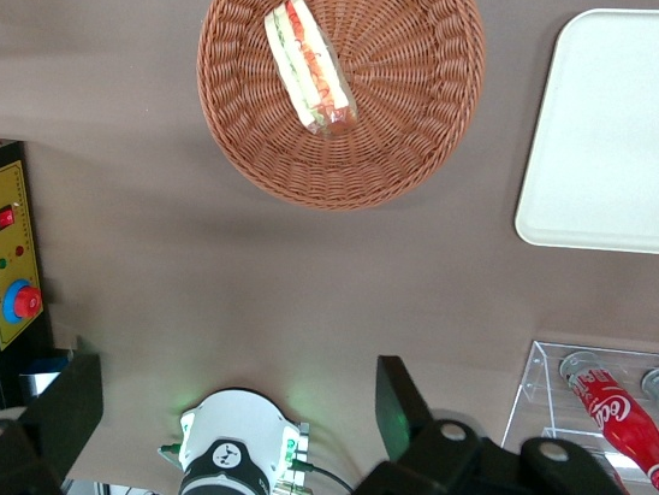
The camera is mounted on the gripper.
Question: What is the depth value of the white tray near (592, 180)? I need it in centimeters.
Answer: 54.0 centimeters

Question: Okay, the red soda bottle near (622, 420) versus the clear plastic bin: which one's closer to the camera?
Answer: the red soda bottle

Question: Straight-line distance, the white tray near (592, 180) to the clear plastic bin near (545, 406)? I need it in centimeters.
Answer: 33.8 centimeters

